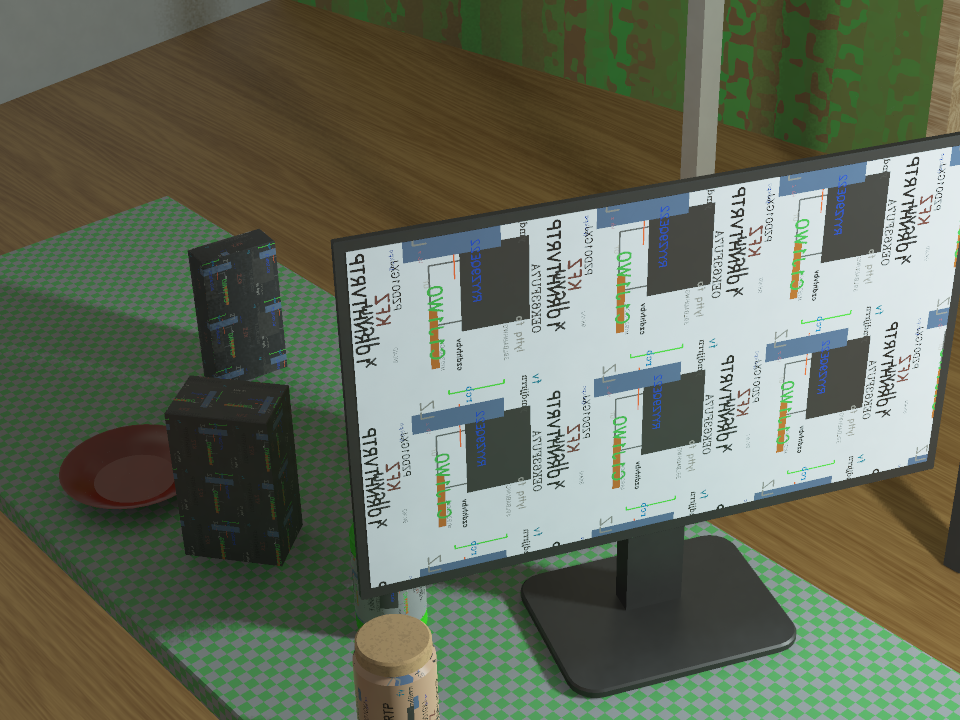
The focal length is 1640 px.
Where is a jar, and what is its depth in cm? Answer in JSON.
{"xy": [395, 670], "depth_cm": 127.5}
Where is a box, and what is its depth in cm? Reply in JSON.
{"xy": [235, 469], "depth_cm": 154.1}
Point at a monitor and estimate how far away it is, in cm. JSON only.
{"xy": [645, 390], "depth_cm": 137.5}
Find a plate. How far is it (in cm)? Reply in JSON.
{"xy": [120, 468], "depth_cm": 173.2}
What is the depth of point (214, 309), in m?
1.81
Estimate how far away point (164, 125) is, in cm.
466.1
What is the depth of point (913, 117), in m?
4.19
